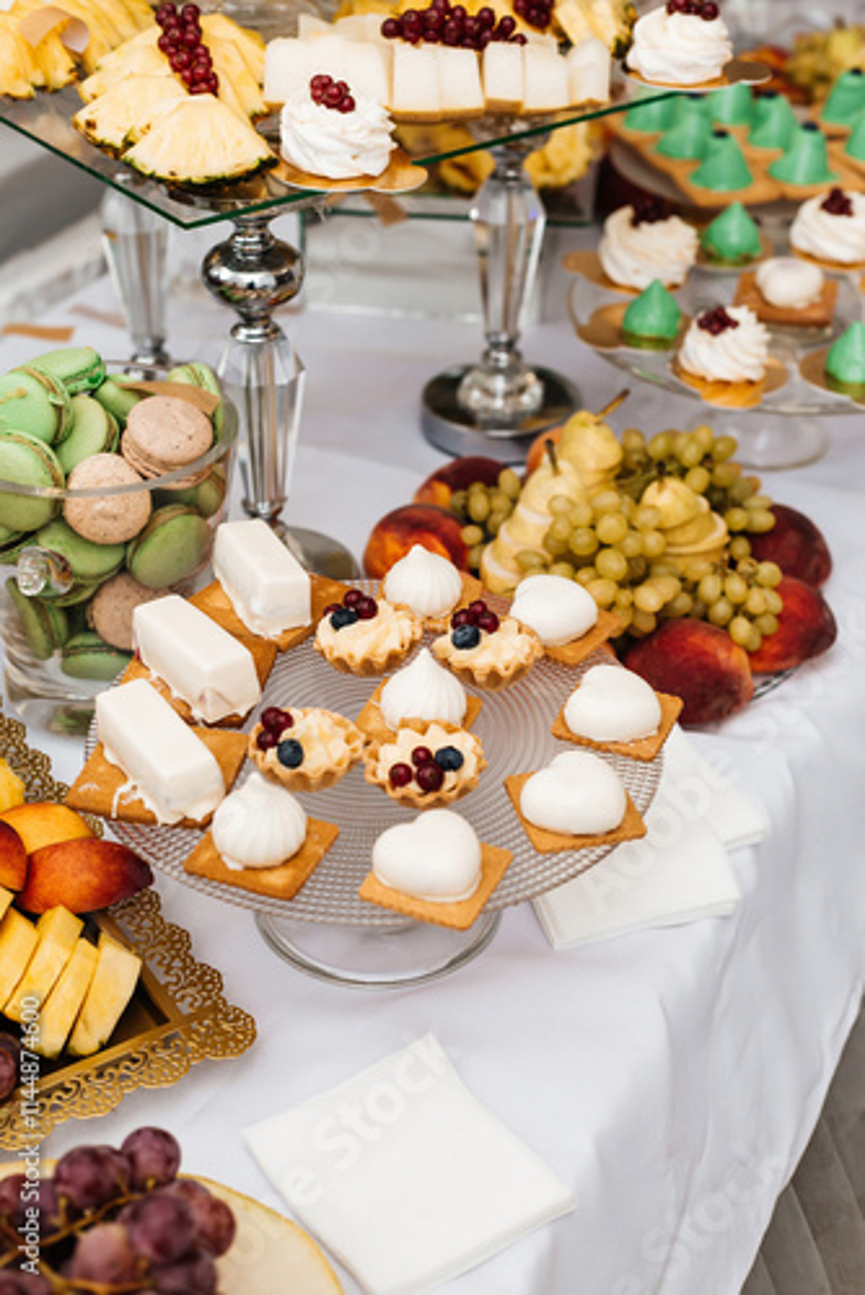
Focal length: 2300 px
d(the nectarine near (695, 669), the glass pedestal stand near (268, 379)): 1.1 feet.
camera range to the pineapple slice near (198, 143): 4.4 feet.
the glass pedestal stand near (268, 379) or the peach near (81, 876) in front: The peach.
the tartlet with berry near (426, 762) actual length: 0.2 feet.
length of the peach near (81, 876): 0.2 feet.
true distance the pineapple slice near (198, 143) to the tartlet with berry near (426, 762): 1.4 feet.
